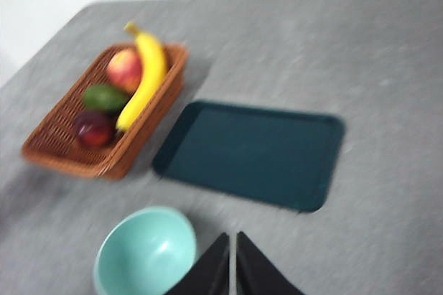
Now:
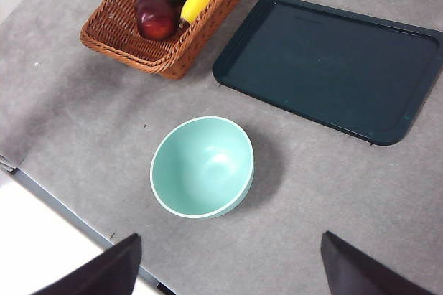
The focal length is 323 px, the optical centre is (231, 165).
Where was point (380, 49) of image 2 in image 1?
[291, 134]
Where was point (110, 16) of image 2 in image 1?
[51, 131]
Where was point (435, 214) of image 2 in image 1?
[363, 267]
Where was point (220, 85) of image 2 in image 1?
[160, 178]
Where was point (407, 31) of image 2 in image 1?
[308, 118]
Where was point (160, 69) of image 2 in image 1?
[100, 173]
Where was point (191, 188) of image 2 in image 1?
[139, 283]
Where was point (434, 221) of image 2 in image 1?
[363, 273]
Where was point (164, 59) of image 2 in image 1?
[103, 164]
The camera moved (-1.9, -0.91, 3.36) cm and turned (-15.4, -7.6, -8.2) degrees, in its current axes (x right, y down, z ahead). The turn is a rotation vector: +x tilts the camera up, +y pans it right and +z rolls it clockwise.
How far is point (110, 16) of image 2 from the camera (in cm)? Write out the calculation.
In image 1: (51, 131)
Lens distortion: small
Without the rotation = (51, 131) rotated by (15.4, 7.6, 8.2) degrees = (105, 20)
Shift in x = 105 - 110 = -5 px, too small to triangulate
Depth ≈ 51.0 cm
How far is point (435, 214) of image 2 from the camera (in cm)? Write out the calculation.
In image 1: (363, 267)
Lens distortion: small
Without the rotation = (363, 267) rotated by (15.4, 7.6, 8.2) degrees = (397, 201)
Shift in x = 397 - 435 = -38 px
Pixels from centre = 397 - 231 = 166 px
Depth = (focal length × move right - pixels from centre × move ahead) / shift = (323 × (-1.9) - 166 × 3.36) / (-38) = (-613.7 - 557.76) / (-38) = -1171.46 / (-38) = 30.8 cm
